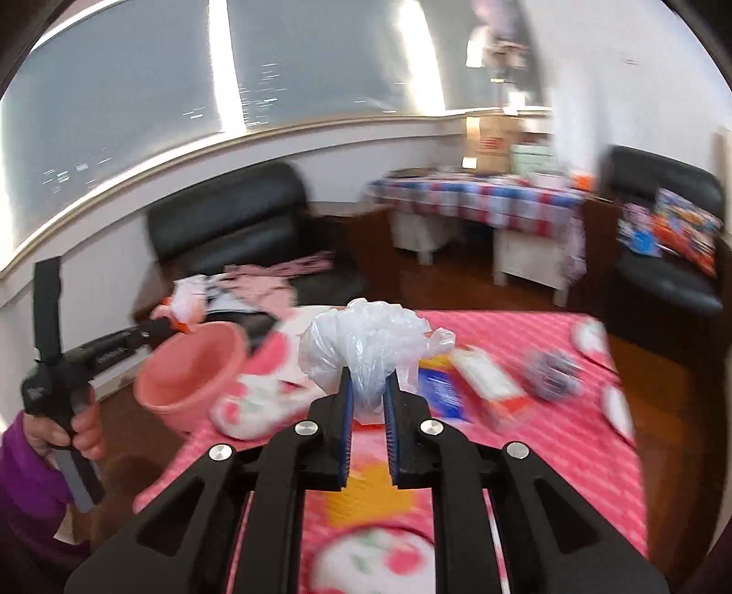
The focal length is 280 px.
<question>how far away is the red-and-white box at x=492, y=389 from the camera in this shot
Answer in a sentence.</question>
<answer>The range from the camera to the red-and-white box at x=492, y=389 is 27.2 centimetres.</answer>
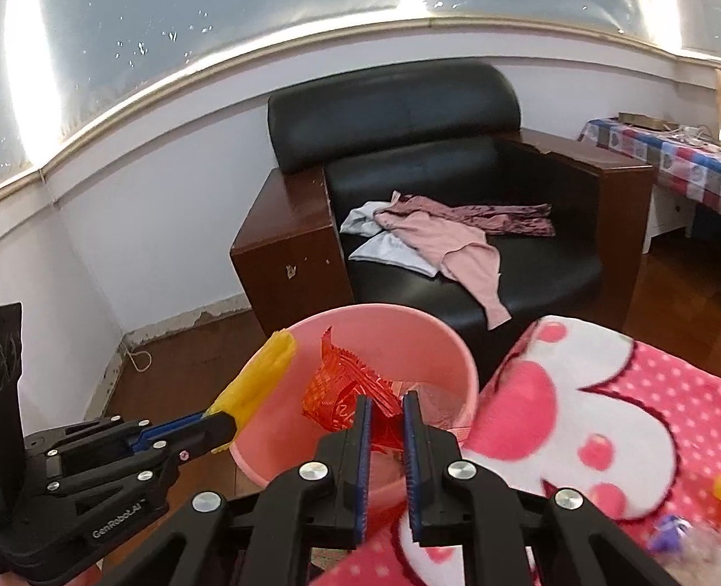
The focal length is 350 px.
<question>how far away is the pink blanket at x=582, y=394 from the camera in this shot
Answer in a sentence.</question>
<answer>The range from the camera to the pink blanket at x=582, y=394 is 24.3 centimetres.</answer>
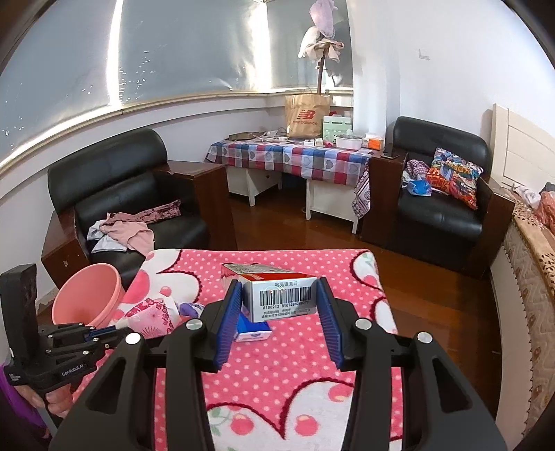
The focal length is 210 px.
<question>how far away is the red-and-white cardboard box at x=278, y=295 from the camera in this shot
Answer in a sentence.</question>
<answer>The range from the camera to the red-and-white cardboard box at x=278, y=295 is 11.2 centimetres.</answer>
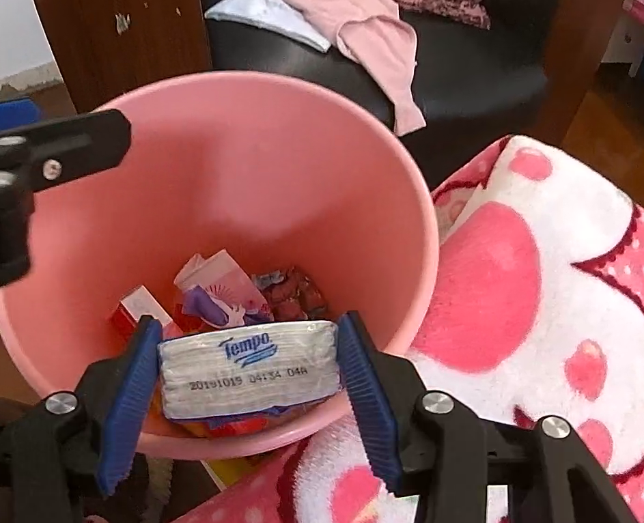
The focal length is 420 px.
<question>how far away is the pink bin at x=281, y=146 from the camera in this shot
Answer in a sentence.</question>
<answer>The range from the camera to the pink bin at x=281, y=146 is 28.3 centimetres.</answer>
